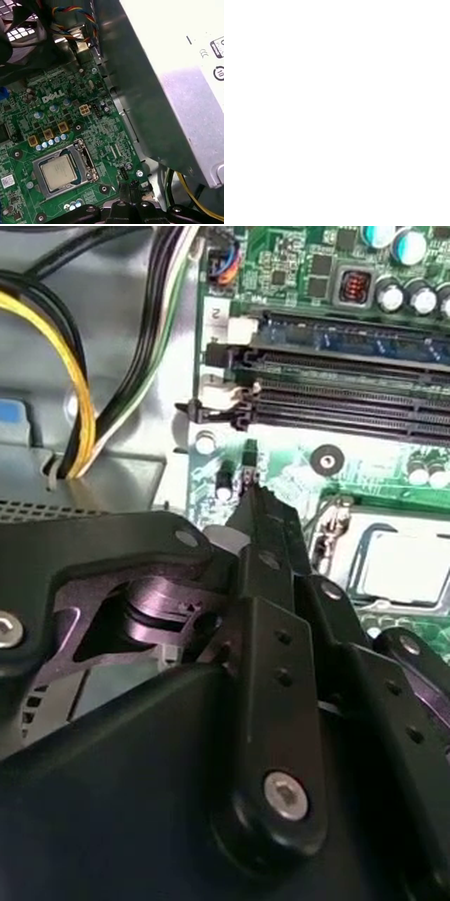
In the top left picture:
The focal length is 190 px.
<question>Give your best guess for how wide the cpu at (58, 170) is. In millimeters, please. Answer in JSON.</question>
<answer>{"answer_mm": 33}</answer>
